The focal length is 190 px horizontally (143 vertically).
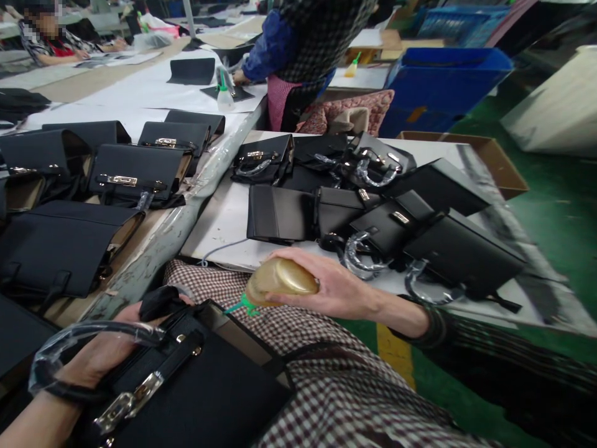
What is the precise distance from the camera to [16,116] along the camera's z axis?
1.564 ft

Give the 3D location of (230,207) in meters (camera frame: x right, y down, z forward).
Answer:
(-0.211, -0.071, 0.581)

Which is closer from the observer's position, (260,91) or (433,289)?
(433,289)

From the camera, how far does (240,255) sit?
1.575 ft

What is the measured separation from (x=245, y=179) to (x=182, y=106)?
0.570 m

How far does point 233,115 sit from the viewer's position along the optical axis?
27.42 inches

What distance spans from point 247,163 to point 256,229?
0.389 m

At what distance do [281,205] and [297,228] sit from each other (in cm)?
8.8

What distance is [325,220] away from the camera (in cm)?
54.3

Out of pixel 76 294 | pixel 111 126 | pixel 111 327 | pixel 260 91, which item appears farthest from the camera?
pixel 260 91

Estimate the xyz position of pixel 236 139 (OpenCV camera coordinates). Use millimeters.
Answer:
(-209, -389, 632)

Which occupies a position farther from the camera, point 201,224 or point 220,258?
point 201,224

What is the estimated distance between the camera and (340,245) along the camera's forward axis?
521 millimetres

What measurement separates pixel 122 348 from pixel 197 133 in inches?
24.25

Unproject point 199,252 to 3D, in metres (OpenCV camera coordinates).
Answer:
(-0.252, 0.101, 0.455)

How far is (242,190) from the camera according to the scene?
63.2 centimetres

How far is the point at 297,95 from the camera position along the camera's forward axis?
31.29 inches

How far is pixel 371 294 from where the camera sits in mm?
239

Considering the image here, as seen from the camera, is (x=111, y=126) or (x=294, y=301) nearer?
(x=294, y=301)

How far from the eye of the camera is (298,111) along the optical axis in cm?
89.0

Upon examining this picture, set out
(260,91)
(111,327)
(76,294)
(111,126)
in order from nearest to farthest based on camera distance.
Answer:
(111,327) < (76,294) < (111,126) < (260,91)

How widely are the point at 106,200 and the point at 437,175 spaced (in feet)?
2.786

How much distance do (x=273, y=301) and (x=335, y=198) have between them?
42.7cm
